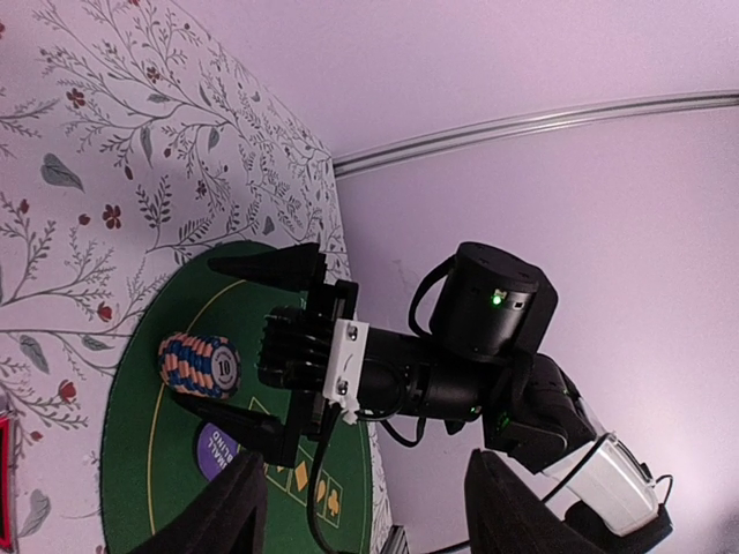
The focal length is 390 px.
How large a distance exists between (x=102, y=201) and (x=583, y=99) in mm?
746

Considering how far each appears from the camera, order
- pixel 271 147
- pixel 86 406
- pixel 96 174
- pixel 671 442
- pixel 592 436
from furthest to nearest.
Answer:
pixel 671 442 > pixel 271 147 > pixel 592 436 > pixel 96 174 > pixel 86 406

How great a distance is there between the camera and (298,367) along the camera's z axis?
15.5 centimetres

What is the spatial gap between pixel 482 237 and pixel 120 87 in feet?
1.994

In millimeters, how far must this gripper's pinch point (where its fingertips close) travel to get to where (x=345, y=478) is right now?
436

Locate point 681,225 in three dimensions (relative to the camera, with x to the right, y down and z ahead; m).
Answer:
(0.607, -0.088, 0.587)

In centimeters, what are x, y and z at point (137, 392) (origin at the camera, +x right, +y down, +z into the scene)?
(-13.6, 7.3, 20.1)

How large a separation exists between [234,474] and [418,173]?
27.65 inches

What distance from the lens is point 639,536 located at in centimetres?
26.4

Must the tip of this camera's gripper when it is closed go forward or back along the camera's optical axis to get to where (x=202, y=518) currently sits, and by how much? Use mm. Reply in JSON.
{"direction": "back", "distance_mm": 34}

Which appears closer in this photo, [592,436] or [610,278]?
[592,436]

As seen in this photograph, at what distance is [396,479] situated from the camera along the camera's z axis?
68.8 cm

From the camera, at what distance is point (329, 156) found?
27.35 inches

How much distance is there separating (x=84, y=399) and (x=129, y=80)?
22.0cm

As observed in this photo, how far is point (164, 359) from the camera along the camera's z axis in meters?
0.216

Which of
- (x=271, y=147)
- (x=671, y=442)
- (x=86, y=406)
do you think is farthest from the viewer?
(x=671, y=442)

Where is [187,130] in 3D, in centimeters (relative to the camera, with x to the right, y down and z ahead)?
(-15.2, -12.0, 29.9)

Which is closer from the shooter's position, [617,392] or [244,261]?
[244,261]

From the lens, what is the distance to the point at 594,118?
0.635m

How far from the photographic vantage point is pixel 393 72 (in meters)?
0.487

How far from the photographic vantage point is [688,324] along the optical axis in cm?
57.2

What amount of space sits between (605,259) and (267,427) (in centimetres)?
65.2

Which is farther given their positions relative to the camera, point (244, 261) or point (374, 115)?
point (374, 115)

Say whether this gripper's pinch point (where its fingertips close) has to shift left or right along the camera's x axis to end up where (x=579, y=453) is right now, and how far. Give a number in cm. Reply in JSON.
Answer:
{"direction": "right", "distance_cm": 15.9}

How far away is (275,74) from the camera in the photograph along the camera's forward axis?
1.471ft

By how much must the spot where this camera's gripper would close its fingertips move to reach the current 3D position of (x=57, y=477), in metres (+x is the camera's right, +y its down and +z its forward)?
(-0.151, 0.049, 0.039)

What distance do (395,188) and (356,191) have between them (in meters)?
0.077
